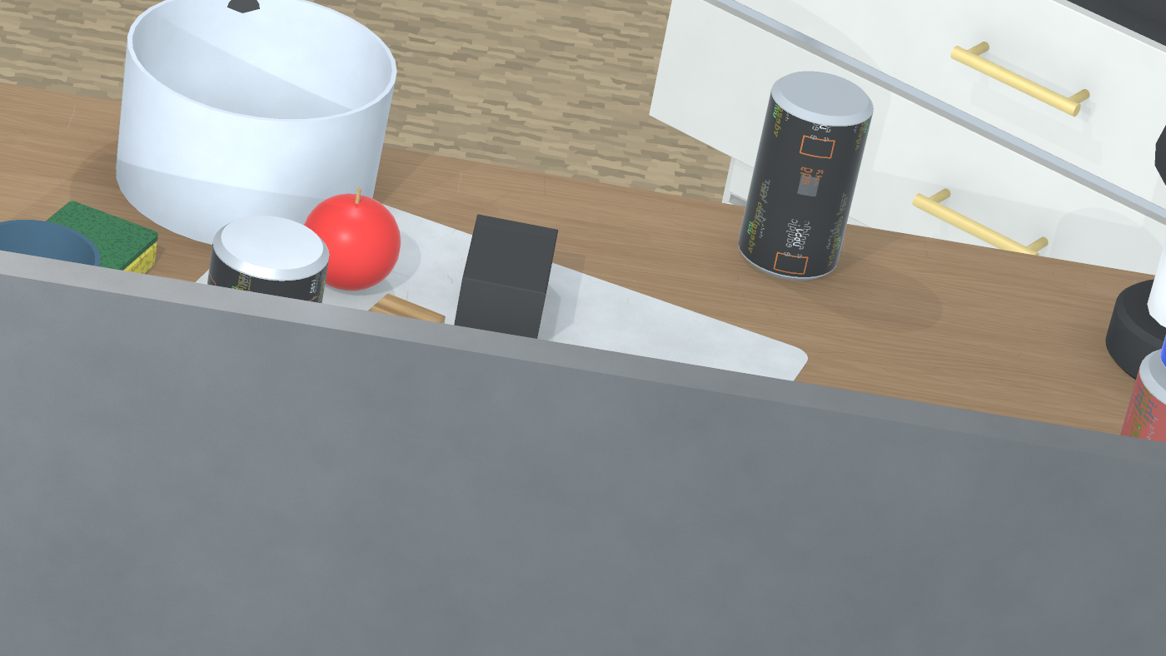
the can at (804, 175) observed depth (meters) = 2.44
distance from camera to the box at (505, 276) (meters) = 2.35
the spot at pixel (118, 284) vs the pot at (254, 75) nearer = spot at pixel (118, 284)
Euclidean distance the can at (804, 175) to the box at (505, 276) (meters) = 0.22
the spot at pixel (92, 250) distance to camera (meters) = 2.16
